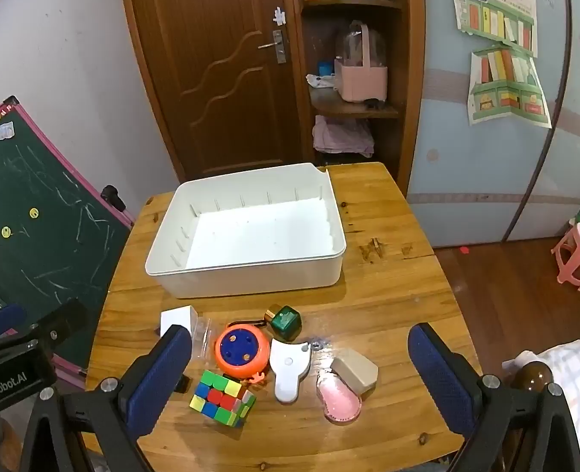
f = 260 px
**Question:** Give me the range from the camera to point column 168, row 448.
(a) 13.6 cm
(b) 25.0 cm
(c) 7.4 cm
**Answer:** b

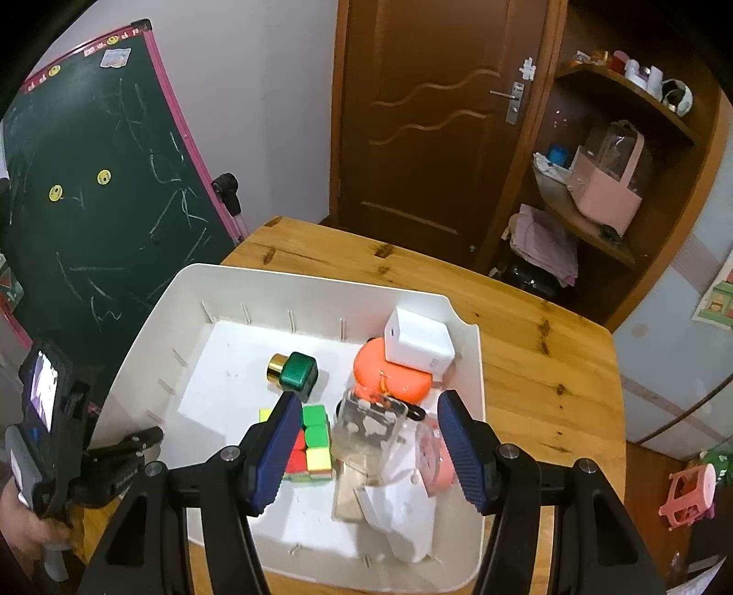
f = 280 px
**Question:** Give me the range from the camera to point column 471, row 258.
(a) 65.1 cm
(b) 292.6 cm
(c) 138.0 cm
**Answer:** c

